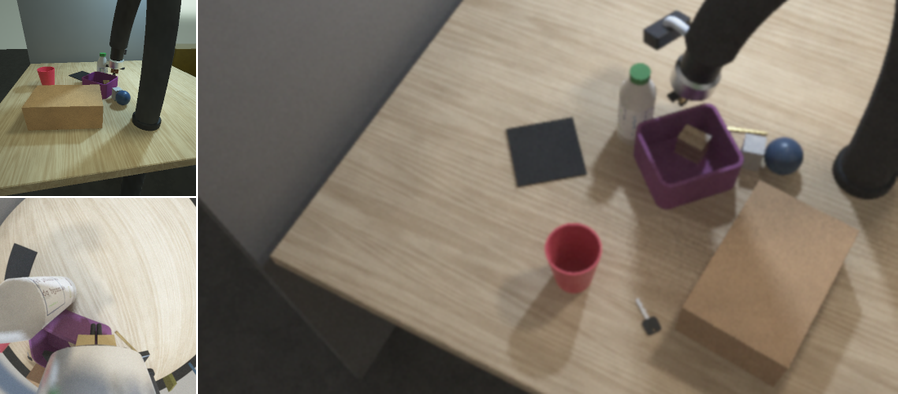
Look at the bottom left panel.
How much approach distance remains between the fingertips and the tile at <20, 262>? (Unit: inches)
3
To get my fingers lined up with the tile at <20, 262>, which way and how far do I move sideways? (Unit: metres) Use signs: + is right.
-0.17
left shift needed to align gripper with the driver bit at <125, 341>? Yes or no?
No
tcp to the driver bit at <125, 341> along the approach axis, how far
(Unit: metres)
0.03
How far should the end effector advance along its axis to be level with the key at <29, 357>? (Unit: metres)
0.04
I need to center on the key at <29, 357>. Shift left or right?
left
